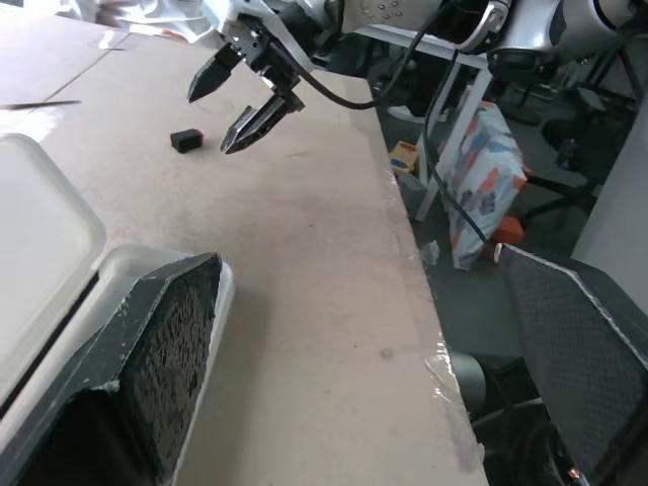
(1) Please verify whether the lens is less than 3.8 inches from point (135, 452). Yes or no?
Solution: yes
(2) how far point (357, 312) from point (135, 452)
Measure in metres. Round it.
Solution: about 0.23 metres
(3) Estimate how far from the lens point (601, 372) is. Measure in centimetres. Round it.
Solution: about 6 centimetres
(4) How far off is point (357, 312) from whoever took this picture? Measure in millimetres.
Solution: about 285 millimetres
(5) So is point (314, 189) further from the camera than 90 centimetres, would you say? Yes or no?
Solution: no
